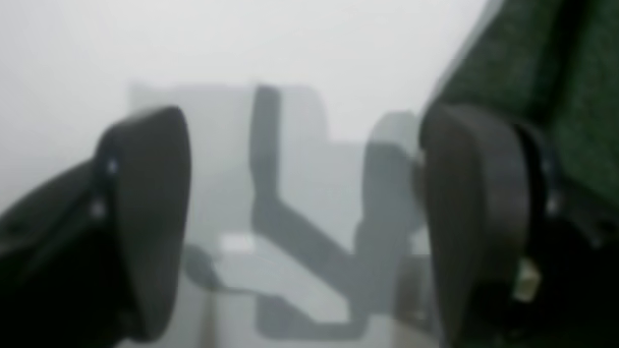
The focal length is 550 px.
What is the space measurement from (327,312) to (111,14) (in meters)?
0.10

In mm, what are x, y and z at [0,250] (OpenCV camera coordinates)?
(-38, 10, 69)

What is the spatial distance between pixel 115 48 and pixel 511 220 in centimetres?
10.7

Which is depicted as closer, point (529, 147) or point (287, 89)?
point (529, 147)

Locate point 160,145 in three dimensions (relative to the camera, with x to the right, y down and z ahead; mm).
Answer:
(-26, -5, 99)

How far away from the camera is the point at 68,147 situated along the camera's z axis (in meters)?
0.15

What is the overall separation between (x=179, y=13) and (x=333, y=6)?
38 mm

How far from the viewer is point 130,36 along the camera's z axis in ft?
0.46

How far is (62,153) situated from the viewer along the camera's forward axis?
0.499 feet

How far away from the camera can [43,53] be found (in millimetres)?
144

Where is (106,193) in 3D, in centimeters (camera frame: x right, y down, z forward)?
(-2.9, 0.3, 8.1)

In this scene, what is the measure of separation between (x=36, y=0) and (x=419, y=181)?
0.11 m

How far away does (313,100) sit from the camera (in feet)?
0.46

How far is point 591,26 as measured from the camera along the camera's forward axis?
0.13 meters

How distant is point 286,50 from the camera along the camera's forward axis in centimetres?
13.6

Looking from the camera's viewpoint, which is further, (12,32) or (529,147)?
(12,32)

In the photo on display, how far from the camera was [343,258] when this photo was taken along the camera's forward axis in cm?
15.2

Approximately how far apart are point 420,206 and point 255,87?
5.3 centimetres

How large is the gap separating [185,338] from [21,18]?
0.325ft

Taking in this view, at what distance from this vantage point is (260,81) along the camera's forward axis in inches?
5.48
